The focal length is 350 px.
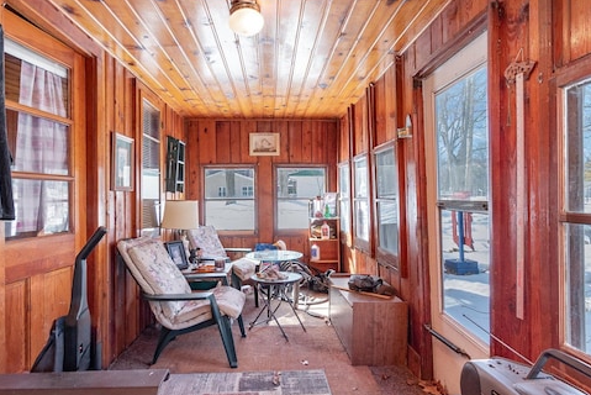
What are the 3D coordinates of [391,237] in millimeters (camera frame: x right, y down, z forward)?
(890, 370, 3313)

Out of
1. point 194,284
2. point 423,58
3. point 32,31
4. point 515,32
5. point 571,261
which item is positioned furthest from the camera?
point 194,284

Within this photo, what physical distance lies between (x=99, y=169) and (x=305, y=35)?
1815 mm

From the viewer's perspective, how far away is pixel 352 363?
9.46 ft

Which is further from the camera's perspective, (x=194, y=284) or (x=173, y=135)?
(x=173, y=135)

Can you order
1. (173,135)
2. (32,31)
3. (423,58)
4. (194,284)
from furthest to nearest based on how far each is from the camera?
1. (173,135)
2. (194,284)
3. (423,58)
4. (32,31)

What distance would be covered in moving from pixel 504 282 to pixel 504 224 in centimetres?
27

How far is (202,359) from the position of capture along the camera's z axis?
2.98 meters

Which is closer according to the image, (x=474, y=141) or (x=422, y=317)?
(x=474, y=141)

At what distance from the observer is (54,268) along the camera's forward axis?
2264 millimetres

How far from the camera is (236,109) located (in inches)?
189

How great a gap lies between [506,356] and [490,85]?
4.22ft

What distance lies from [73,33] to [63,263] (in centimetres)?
153

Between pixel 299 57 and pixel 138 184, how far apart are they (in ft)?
6.28

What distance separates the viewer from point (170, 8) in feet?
6.98

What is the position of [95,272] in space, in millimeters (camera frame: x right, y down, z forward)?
(-1522, 566, 2671)

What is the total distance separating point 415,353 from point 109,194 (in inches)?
107

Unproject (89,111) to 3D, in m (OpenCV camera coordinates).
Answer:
(-1.53, -0.64, 2.59)

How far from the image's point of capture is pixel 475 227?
84.7 inches

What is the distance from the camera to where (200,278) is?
3.60 metres

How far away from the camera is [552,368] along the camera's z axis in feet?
4.54

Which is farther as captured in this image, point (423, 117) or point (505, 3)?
point (423, 117)

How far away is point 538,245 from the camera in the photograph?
145cm
